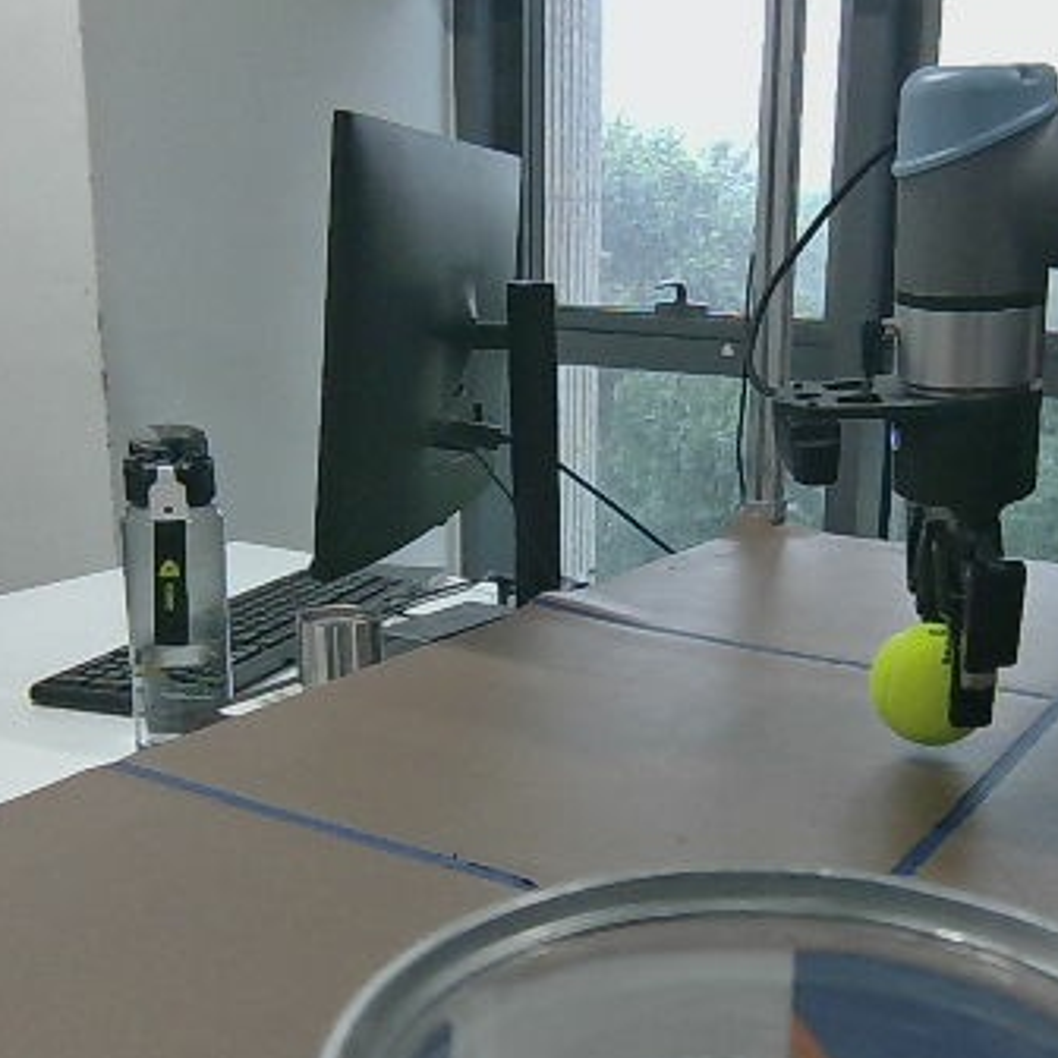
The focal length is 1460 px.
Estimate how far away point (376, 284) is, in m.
1.025
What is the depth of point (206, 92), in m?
2.395
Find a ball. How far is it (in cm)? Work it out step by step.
Pixel: (914, 659)
Endpoints: (902, 630), (928, 743)
Span in the image = √((928 − 902)² + (743 − 630)²) = 116 px
True span ≈ 6.3 cm
Depth = focal length × true span / span in the image = 1460 × 6.3 / 116 = 79.3 cm
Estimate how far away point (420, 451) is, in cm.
116.3
